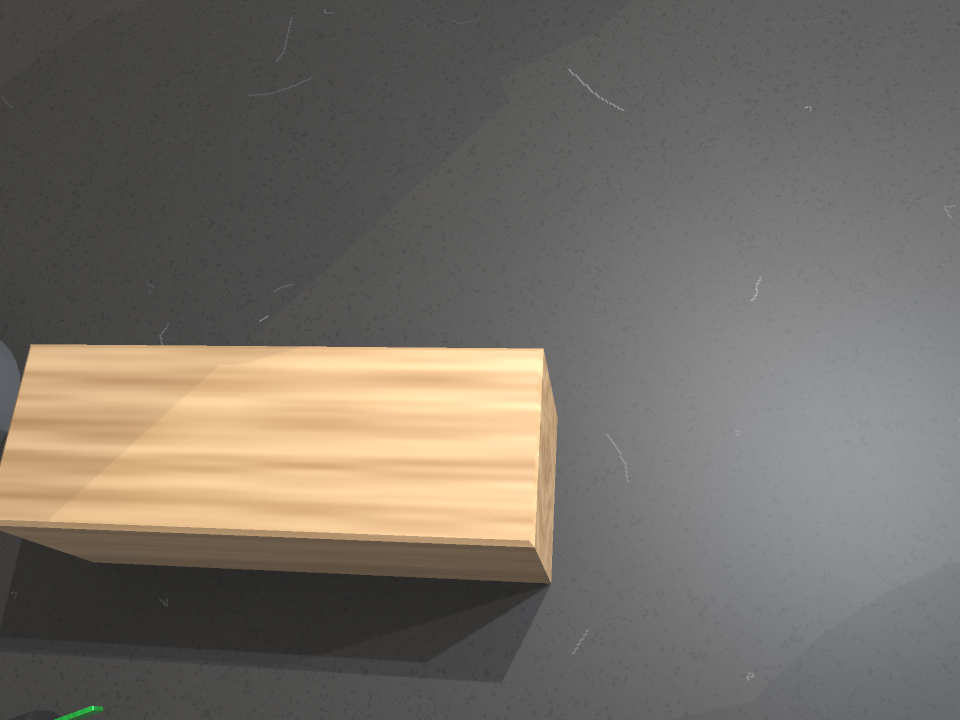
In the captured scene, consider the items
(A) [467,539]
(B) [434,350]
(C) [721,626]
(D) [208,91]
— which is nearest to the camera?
(A) [467,539]

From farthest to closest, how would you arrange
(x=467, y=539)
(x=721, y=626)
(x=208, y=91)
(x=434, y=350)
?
1. (x=208, y=91)
2. (x=721, y=626)
3. (x=434, y=350)
4. (x=467, y=539)

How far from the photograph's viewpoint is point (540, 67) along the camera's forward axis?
37.5cm

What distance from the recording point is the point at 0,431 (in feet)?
1.130

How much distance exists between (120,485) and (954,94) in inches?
12.29

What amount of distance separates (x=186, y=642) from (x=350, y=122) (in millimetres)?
203

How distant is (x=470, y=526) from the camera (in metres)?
0.246

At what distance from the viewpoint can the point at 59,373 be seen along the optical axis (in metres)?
0.280

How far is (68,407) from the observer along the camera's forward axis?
0.905 ft

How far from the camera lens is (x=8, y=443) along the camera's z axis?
274mm

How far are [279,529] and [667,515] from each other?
124 millimetres

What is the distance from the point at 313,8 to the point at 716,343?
0.223 m

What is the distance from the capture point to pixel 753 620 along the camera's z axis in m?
0.288

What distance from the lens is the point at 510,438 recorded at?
254 mm

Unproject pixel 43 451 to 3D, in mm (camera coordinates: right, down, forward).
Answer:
(-125, 26, 272)

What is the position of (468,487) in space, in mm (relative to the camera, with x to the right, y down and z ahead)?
(-3, 34, 250)

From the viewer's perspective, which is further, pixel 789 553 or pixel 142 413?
pixel 789 553

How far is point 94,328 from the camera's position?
359mm

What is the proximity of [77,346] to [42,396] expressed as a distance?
1.8 cm

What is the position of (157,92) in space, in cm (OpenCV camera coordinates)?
(-13.5, -11.2, 39.7)

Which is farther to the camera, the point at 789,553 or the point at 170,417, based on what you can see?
the point at 789,553

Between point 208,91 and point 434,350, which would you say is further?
point 208,91

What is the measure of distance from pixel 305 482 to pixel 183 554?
2.49 inches
